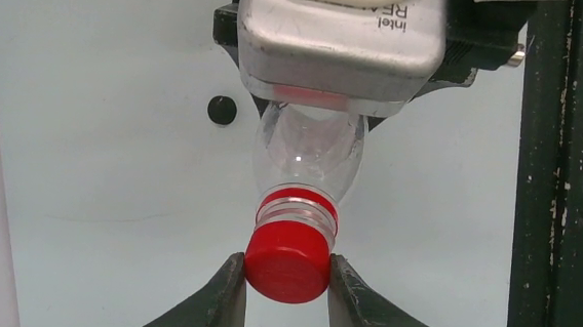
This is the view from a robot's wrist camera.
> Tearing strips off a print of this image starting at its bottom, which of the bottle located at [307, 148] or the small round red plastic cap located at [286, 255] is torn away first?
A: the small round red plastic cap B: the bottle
A
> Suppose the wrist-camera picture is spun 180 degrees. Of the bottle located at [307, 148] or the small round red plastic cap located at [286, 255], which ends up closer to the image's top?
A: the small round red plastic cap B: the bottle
A
